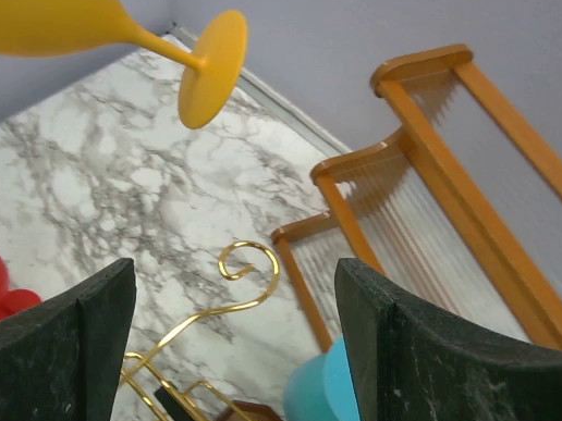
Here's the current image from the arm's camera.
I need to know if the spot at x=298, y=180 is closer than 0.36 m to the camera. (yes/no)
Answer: No.
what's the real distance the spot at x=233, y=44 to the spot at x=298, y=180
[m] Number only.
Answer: 0.470
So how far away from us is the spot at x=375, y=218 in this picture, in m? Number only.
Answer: 0.626
